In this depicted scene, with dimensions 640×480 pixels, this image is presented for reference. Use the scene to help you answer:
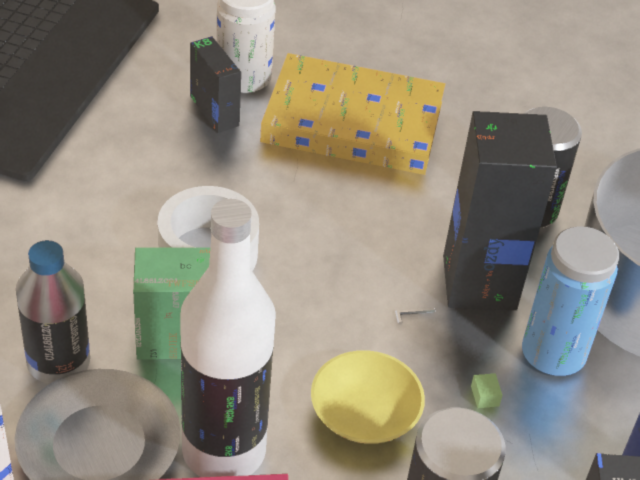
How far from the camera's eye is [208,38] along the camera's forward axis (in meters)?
1.459

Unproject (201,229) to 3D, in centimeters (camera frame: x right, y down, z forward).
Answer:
(-12.4, -1.1, 136.6)

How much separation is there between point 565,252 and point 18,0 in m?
0.784

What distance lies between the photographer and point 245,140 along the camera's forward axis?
1466mm

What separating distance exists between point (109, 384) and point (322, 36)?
0.590 meters

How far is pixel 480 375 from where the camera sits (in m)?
1.236

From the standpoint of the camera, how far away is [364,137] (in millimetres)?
1440

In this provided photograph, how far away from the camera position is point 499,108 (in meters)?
1.536

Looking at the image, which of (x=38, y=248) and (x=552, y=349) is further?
(x=552, y=349)

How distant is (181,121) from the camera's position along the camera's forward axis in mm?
1480

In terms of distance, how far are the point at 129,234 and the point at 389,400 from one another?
1.088ft

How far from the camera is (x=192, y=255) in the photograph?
1.205m

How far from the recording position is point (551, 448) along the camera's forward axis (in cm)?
120.5

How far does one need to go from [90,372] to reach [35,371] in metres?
0.052

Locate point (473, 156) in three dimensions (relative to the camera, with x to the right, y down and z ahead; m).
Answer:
(0.141, -0.077, 1.204)

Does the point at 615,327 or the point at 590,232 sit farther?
the point at 615,327

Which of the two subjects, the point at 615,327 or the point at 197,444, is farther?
the point at 615,327
